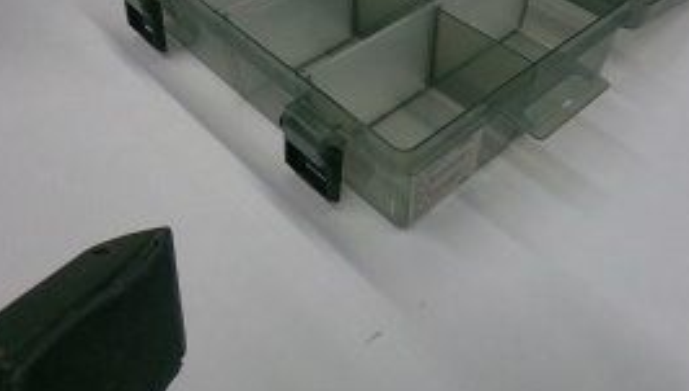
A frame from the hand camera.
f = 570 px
Compare the depth of the spot at x=76, y=361 and the small label at pixel x=454, y=174. Which is farther? Answer in a sentence. The small label at pixel x=454, y=174 is the more distant one.
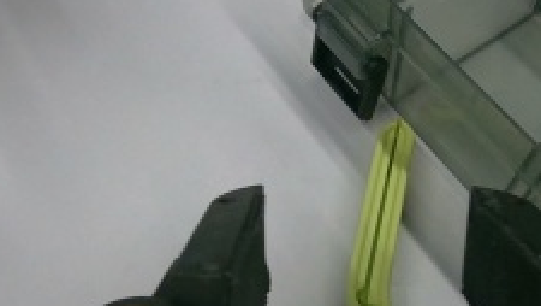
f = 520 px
Compare the depth of the thin yellow-green plastic strip at pixel x=376, y=244 and the spot at x=477, y=32. Which is farther? Answer in a sentence. The spot at x=477, y=32 is the more distant one.
